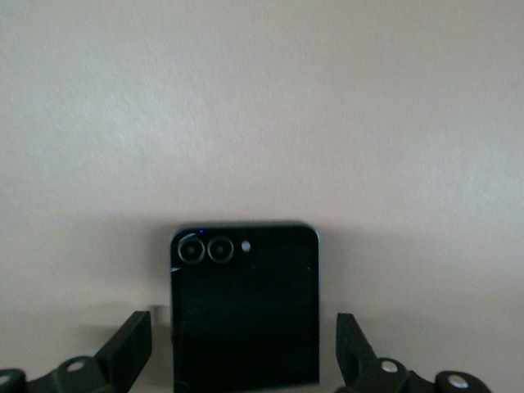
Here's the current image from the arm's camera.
Before grasping the squarish black phone near (245,312), what lateral and vertical alignment move is needed? Round it.
right 0 centimetres, up 1 centimetre
